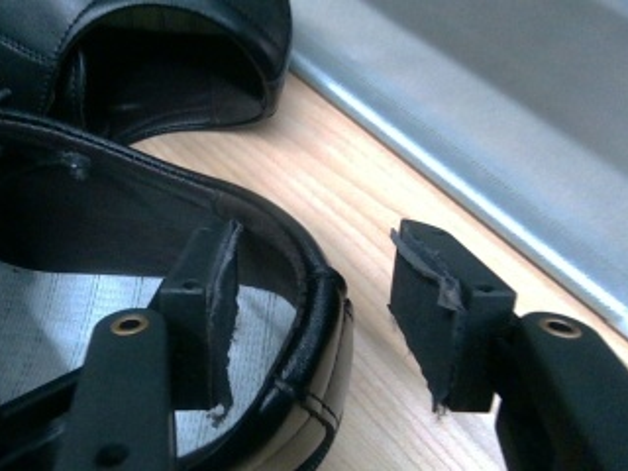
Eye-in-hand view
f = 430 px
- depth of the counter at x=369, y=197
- 8.4 inches
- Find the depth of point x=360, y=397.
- 6.6 inches
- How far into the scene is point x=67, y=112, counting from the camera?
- 6.5 inches
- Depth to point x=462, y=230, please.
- 8.3 inches
